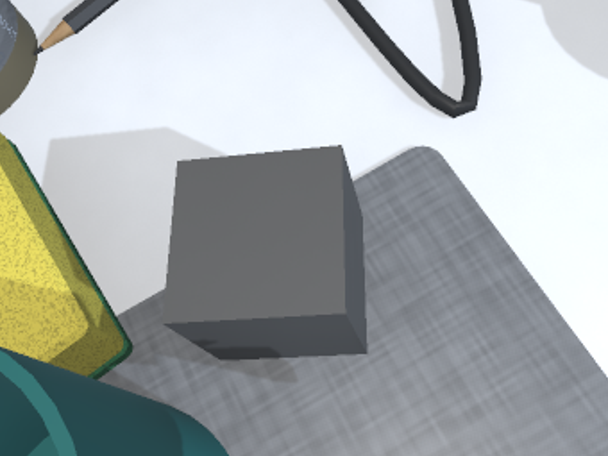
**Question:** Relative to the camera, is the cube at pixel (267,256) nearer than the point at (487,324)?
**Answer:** Yes.

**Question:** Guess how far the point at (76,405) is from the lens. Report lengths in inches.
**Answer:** 4.9 in.

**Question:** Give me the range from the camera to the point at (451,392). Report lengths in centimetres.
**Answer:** 19.2 cm.

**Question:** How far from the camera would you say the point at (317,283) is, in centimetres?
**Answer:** 16.3 cm.

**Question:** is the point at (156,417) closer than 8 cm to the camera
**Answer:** No.

